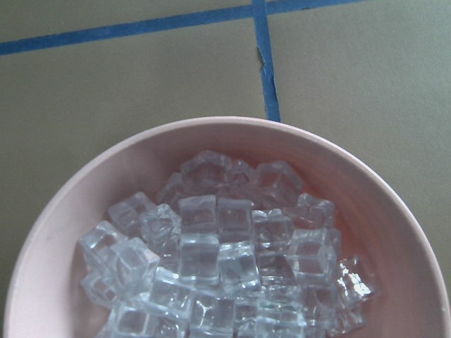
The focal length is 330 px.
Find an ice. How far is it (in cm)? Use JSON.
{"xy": [124, 214], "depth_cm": 19.8}
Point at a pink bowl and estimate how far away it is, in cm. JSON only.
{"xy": [47, 305], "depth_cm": 17.2}
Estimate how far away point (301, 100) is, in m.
0.247
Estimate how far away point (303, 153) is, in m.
0.165
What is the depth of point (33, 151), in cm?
25.3
